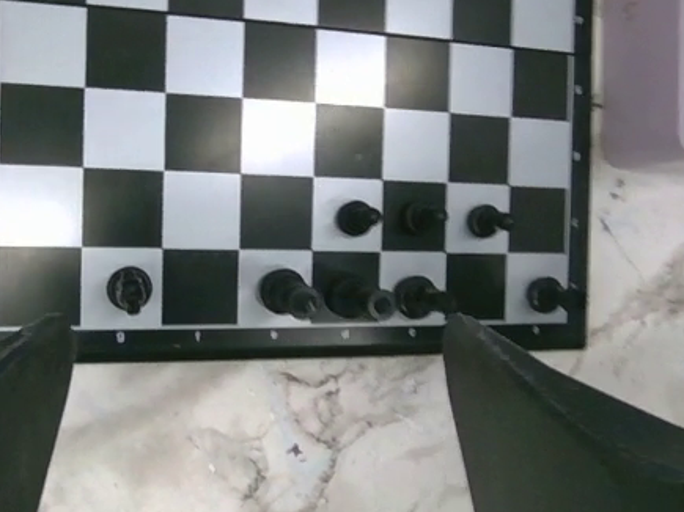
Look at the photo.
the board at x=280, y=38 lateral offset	Right by 0.5 cm.
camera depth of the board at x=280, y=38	28.7 cm.
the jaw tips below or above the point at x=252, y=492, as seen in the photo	Above.
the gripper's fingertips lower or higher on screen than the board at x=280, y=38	Lower.
